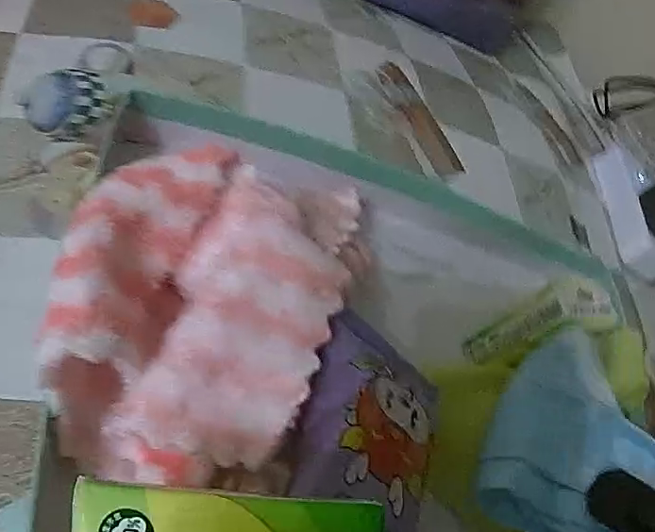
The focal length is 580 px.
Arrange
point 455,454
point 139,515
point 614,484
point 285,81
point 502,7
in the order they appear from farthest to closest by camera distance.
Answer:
1. point 502,7
2. point 285,81
3. point 455,454
4. point 614,484
5. point 139,515

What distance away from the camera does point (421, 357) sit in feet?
0.837

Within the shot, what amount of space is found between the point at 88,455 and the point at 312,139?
0.538ft

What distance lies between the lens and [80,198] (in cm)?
22.0

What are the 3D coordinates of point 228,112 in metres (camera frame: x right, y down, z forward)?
(-0.039, -0.067, 0.241)

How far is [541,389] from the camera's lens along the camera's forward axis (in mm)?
193

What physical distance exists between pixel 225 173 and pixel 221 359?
64 mm

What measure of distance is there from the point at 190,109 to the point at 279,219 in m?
0.082

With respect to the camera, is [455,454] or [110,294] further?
[455,454]

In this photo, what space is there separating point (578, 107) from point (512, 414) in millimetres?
444

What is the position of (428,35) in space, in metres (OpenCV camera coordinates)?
(0.088, -0.191, 0.446)

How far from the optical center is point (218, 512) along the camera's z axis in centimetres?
9.8

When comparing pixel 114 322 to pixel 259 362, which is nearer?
pixel 114 322

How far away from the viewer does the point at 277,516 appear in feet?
0.331

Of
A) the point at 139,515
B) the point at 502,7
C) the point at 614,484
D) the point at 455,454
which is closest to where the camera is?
the point at 139,515

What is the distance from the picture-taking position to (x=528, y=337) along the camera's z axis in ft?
0.779

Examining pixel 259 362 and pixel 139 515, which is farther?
pixel 259 362

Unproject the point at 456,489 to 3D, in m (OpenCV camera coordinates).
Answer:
(0.056, 0.089, 0.224)

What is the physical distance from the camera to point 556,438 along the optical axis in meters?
0.182

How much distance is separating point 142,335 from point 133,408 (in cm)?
2.2

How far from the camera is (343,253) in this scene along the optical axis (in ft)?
0.737

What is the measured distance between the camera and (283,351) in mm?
177

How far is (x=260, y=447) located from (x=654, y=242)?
0.385 m
